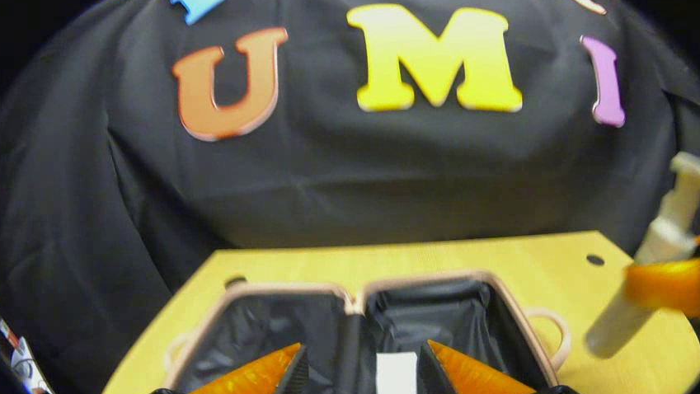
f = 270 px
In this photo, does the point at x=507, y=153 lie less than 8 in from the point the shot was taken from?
Nope.

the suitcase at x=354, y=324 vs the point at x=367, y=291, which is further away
The point at x=367, y=291.

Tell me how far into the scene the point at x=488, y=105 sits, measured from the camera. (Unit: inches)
18.0 in.

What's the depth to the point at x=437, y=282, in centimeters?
36.4 cm.

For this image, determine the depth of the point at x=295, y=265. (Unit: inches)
21.8 in.

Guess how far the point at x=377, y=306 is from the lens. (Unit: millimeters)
365 mm.

